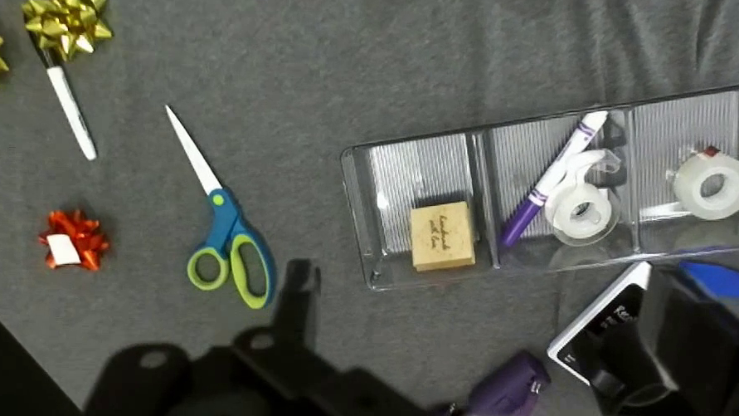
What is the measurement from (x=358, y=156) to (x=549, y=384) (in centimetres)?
28.6

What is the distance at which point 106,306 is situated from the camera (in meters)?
0.63

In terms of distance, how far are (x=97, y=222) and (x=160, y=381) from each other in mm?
543

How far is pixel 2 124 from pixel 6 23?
0.09 m

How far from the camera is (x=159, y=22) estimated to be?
53.0 cm

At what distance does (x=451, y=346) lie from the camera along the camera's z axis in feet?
1.95

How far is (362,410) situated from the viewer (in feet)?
0.29

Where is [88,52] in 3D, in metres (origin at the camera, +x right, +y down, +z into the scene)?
(-0.247, -0.136, 0.540)

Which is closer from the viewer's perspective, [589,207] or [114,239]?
[589,207]

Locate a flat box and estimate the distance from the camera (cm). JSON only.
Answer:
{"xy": [600, 325], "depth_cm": 55.5}

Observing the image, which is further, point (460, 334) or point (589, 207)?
point (460, 334)

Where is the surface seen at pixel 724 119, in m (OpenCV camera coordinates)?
(0.289, -0.072, 0.495)

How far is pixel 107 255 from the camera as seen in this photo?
60.8cm

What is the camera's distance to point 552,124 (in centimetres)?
51.6

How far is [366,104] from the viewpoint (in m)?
0.53

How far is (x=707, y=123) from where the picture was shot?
0.50 m

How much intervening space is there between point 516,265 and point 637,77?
0.613ft

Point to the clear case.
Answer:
(420, 172)

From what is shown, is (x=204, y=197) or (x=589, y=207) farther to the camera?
(x=204, y=197)

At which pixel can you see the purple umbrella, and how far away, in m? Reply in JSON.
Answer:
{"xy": [511, 388], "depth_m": 0.571}
